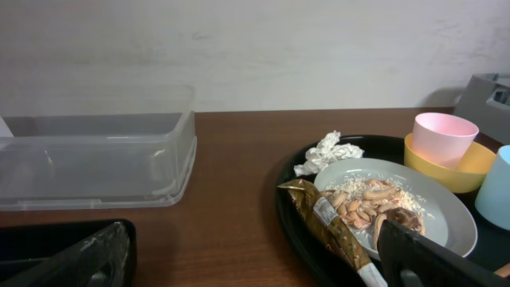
(1) When swapping the gold-brown wrapper and the blue cup, which object travels toward the left of the frame: the gold-brown wrapper or the blue cup?
Solution: the blue cup
(2) Of two statements, 'the gold-brown wrapper is left of the centre' and 'the gold-brown wrapper is right of the centre', which is false, the first or the second?
Solution: the first
(3) To move the grey-green plate at (450, 229) farther from the middle of the picture, which way would it have to go, right or left?
Solution: right
